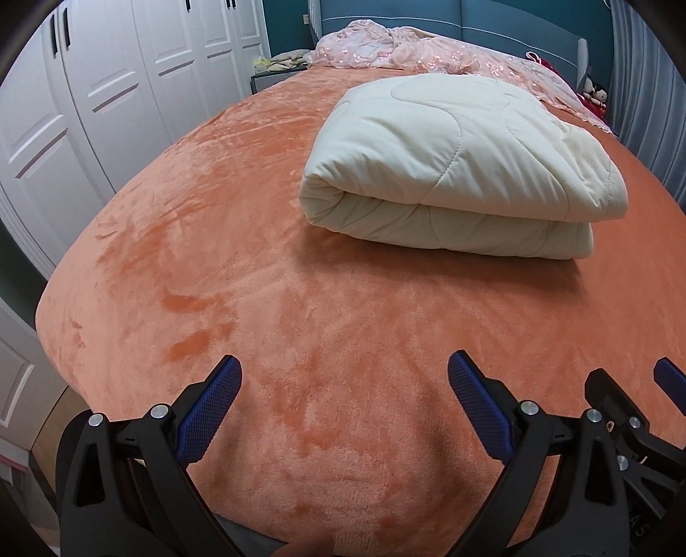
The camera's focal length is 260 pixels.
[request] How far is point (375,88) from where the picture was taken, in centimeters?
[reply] Point (375,88) sits about 20.2 centimeters away.
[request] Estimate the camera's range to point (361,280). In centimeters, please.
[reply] 18.2 centimeters.
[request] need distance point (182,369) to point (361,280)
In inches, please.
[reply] My estimate is 5.4 inches.
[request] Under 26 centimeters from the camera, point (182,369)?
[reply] yep
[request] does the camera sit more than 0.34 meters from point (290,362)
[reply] nope
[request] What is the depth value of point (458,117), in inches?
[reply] That's 5.4 inches.
